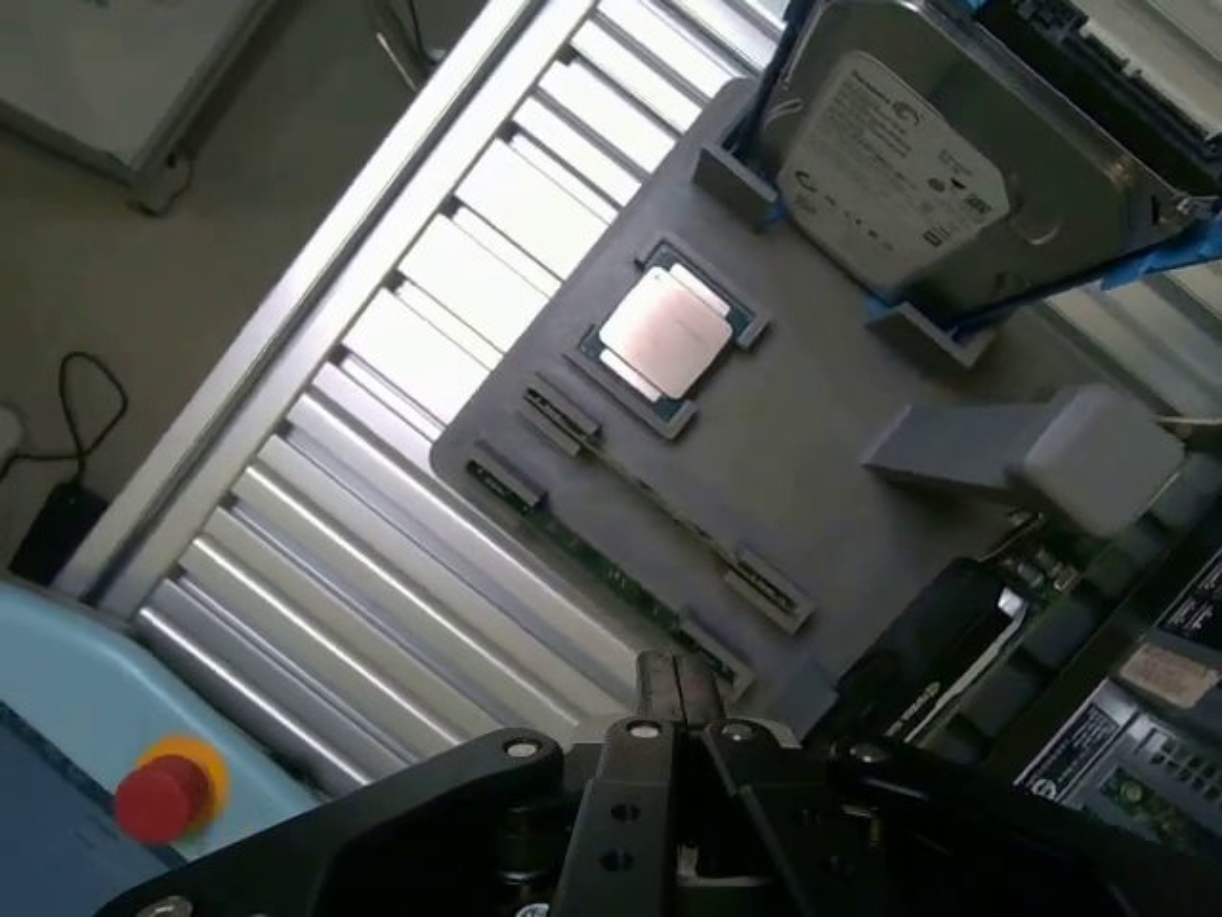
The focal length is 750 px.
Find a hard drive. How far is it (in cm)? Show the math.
Pixel: (898, 165)
Opposite edges: (796, 46), (1077, 274)
Size in the image = sqrt((1077 - 796)^2 + (274 - 46)^2) = 362 px
True size ≈ 9.8 cm
Distance = focal length * true size / size in the image = 750 * 9.8 / 362 = 20.3 cm
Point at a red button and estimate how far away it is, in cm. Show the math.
Pixel: (165, 795)
Opposite edges: (140, 768), (186, 830)
Size in the image = sqrt((186 - 140)^2 + (830 - 768)^2) = 77 px
True size ≈ 2.8 cm
Distance = focal length * true size / size in the image = 750 * 2.8 / 77 = 27.3 cm
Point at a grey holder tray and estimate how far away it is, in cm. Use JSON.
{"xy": [841, 516], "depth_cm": 31.2}
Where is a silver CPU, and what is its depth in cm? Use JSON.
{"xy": [667, 331], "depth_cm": 29.6}
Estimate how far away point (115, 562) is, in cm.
33.3
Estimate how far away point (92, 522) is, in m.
1.21
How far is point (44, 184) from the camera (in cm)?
118.9
